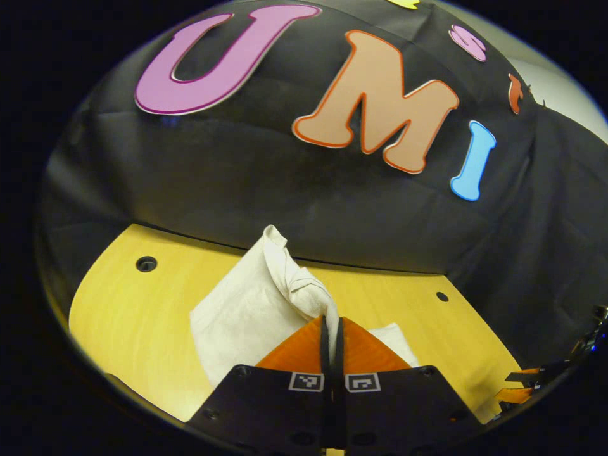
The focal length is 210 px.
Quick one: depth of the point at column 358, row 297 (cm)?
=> 43.9 centimetres
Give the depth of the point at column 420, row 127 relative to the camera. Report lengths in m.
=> 0.308 metres
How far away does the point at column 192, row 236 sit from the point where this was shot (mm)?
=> 426 millimetres
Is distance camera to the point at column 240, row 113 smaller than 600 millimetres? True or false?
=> true
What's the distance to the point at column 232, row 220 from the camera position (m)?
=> 0.409 metres
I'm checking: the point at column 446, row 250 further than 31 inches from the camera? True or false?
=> false
